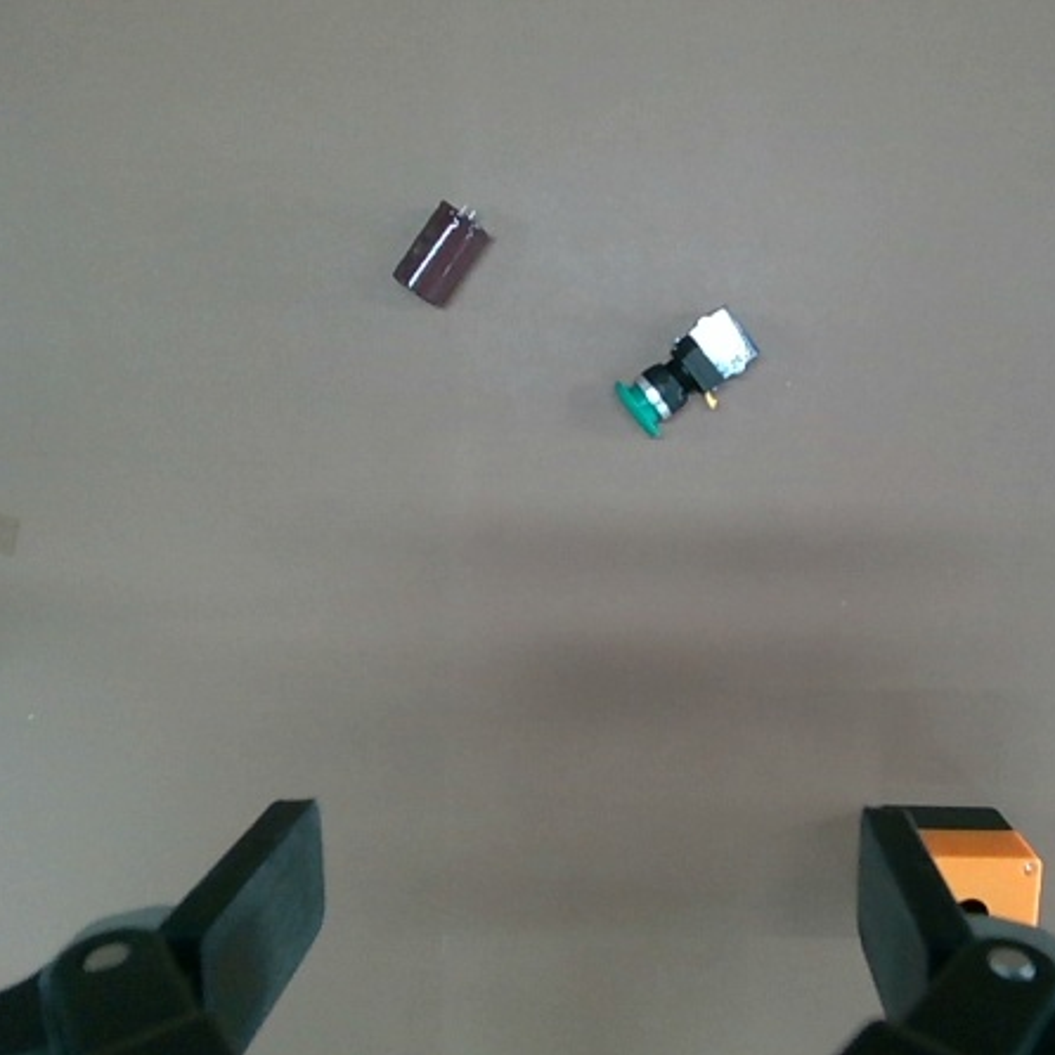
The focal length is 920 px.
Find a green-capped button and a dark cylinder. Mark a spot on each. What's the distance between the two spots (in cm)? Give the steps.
Green-capped button: pixel (684, 374), depth: about 51.0 cm
Dark cylinder: pixel (441, 254), depth: about 50.1 cm
Offset in the image plane: about 14.9 cm
Depth offset = 51.0 - 50.1 = 0.9 cm
Total distance = sqrt(offset in the image plane^2 + depth offset^2) = sqrt(14.9^2 + 0.9^2) = 14.9 cm
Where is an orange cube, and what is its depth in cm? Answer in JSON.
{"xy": [980, 859], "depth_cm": 51.3}
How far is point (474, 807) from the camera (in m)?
0.57
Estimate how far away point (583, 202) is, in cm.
51.9
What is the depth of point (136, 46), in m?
0.51
